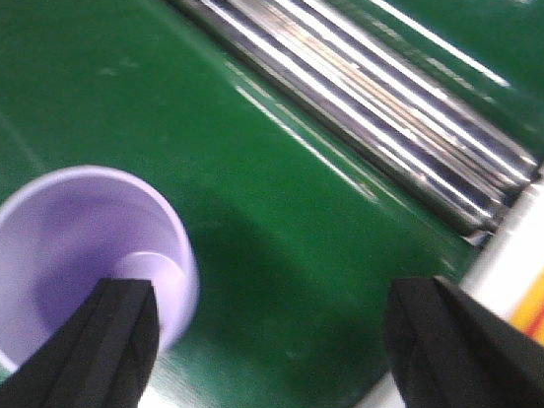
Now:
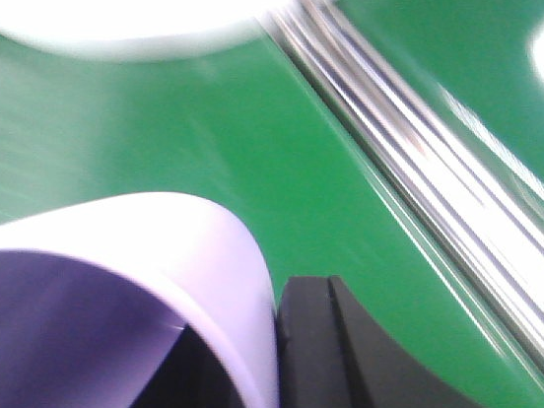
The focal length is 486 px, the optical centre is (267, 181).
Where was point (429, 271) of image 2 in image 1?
[199, 64]
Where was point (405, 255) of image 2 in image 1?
[170, 54]
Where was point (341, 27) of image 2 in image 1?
out of view
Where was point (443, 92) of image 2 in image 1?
out of view
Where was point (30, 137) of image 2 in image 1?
out of view
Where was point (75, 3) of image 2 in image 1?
out of view
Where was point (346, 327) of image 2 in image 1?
on the gripper
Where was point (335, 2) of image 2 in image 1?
out of view
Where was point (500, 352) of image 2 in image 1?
[284, 124]
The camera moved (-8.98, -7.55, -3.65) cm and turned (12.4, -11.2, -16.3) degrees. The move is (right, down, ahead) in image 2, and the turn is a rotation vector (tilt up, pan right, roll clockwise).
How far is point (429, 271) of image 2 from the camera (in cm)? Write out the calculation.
In image 1: (199, 64)
Lens distortion: small
Without the rotation = (199, 64) rotated by (-12.4, 11.2, 16.3) degrees = (314, 170)
Parallax in x = 314 - 429 = -115 px
Pixels from centre = 314 - 267 = 47 px
Depth = (focal length * move right - pixels from centre * move ahead) / parallax = (486 * (-8.98) - 47 * (-3.65)) / (-115) = (-4364.28 - (-171.55)) / (-115) = -4192.73 / (-115) = 36.5 cm
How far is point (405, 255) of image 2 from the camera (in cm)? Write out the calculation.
In image 1: (170, 54)
Lens distortion: small
Without the rotation = (170, 54) rotated by (-12.4, 11.2, 16.3) degrees = (290, 154)
Parallax in x = 290 - 405 = -115 px
Pixels from centre = 290 - 267 = 23 px
Depth = (focal length * move right - pixels from centre * move ahead) / parallax = (486 * (-8.98) - 23 * (-3.65)) / (-115) = (-4364.28 - (-83.95)) / (-115) = -4280.33 / (-115) = 37.2 cm
